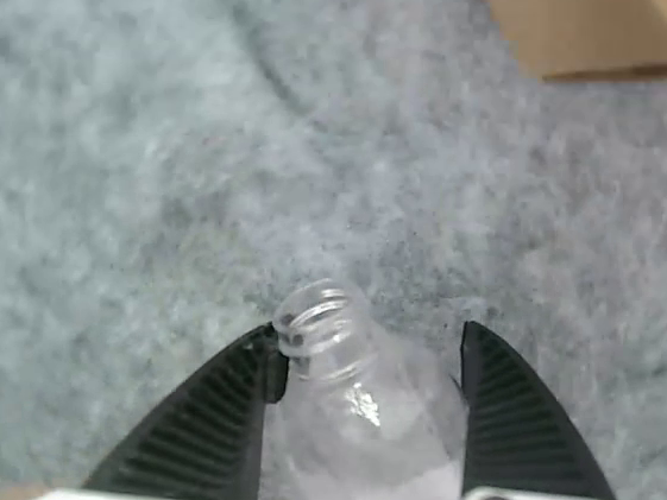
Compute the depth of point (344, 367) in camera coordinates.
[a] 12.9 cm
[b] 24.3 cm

a

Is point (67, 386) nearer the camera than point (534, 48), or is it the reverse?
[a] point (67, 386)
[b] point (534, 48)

b

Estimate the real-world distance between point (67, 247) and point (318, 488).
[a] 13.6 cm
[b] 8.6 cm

b

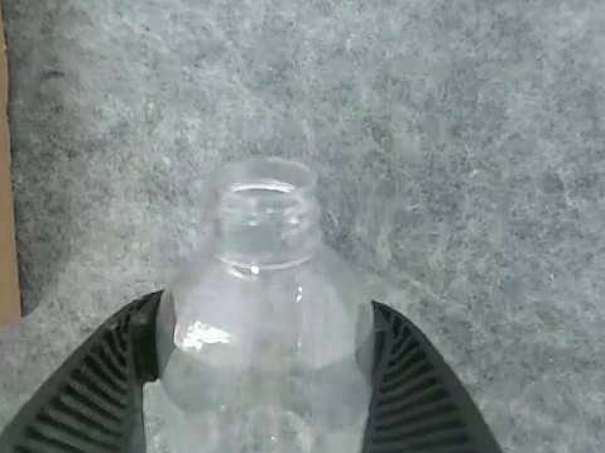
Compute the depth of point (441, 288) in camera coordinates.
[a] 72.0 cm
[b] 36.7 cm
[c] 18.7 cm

c

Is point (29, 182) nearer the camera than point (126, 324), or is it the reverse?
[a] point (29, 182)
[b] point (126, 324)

b

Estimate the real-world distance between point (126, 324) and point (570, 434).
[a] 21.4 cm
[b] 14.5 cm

b

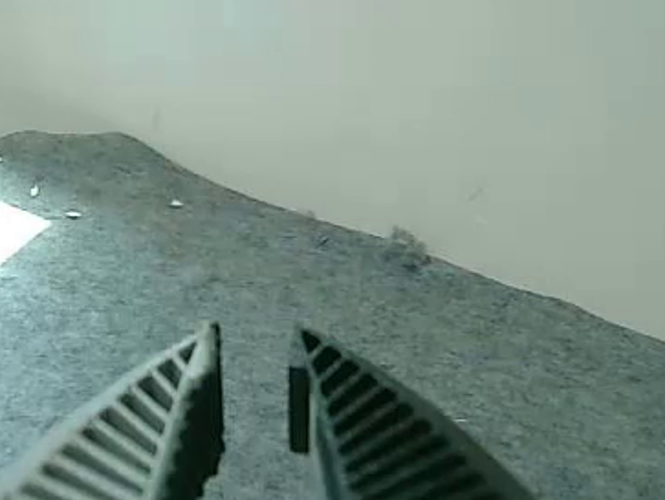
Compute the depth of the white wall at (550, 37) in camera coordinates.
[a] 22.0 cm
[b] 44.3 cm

b

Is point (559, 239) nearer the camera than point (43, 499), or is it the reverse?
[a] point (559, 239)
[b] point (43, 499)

b

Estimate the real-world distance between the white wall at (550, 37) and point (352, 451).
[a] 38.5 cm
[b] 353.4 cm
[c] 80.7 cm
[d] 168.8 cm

a

